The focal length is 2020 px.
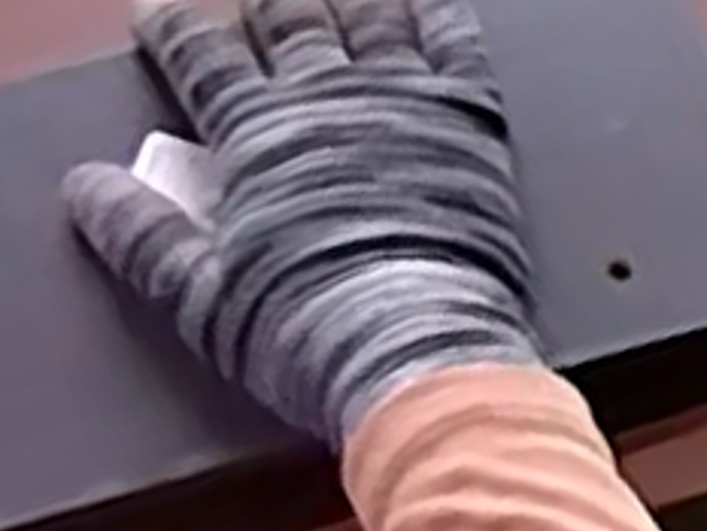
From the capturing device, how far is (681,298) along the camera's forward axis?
1.937 ft

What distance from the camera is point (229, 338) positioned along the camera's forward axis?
21.94 inches

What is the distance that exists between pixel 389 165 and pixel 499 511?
0.410ft

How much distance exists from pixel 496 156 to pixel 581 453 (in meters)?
0.119

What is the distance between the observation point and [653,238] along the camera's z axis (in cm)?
59.8

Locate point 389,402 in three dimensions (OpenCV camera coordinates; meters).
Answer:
(0.009, 0.035, 0.512)

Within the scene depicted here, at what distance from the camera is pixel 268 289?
0.551 m

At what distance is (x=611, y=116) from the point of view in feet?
1.996

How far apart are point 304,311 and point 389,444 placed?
55mm

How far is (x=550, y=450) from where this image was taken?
0.498m

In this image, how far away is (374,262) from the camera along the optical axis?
0.549 m

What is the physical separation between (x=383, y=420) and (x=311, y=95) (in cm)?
11.4

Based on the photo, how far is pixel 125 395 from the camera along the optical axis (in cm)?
58.4

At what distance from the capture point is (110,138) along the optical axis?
614 mm

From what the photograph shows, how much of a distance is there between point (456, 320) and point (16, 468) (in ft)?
0.447

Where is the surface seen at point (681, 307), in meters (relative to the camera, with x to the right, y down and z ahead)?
(0.096, 0.012, 0.590)

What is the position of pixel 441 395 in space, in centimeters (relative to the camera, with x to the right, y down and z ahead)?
(2.2, 3.3, 51.0)

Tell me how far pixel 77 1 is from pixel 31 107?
0.130 feet
